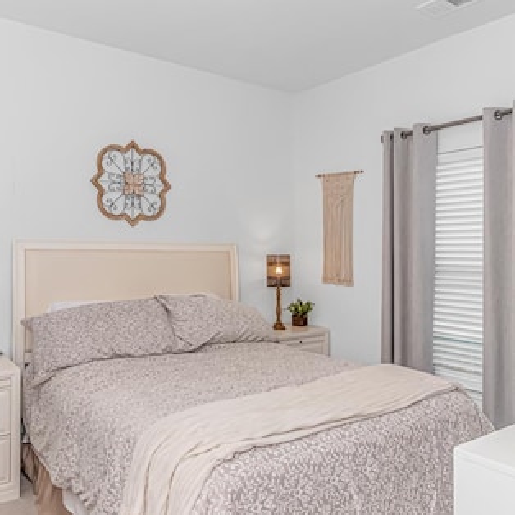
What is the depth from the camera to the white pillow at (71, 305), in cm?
326.9
